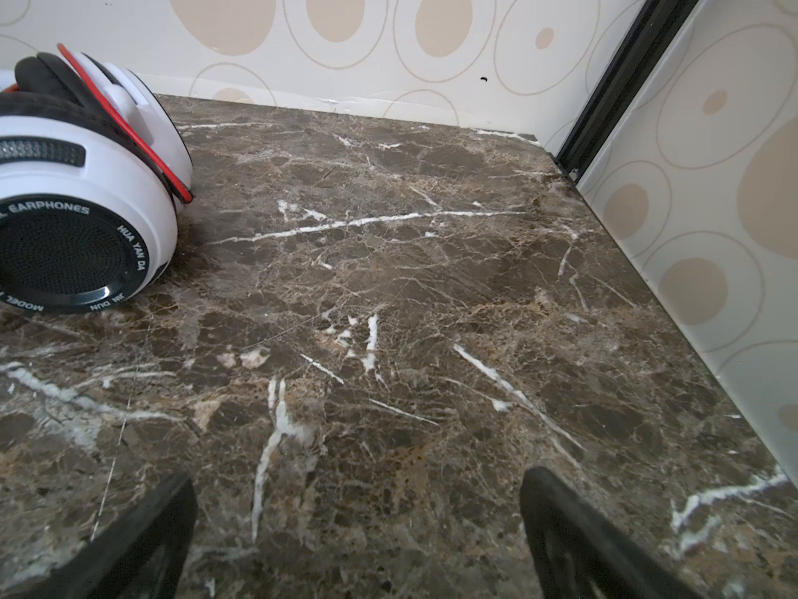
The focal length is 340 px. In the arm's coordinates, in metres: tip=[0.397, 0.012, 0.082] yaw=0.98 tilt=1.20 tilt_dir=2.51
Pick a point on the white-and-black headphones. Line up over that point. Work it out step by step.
White-and-black headphones: pixel (36, 208)
Where the gripper would land: (338, 534)
Error right in the image ≈ -0.133 m
Error up in the image ≈ 0.093 m
Image right, in the arm's axes = (cos(yaw), sin(yaw)) = (cos(0.98), sin(0.98)) = (0.557, 0.830)
Image up, in the arm's axes = (-sin(yaw), cos(yaw)) = (-0.830, 0.557)
Move = error right × image right + error up × image up = -0.133 × (0.557, 0.830) + 0.093 × (-0.830, 0.557) = (-0.151, -0.059) m
Target = tip + move = (0.397, 0.012) + (-0.151, -0.059) = (0.246, -0.047) m
Distance to move = √((-0.151)² + (-0.059)²) = 0.162 m
Lined up before the move (within 0.02 m)? 0.162 ≥ 0.02, so no
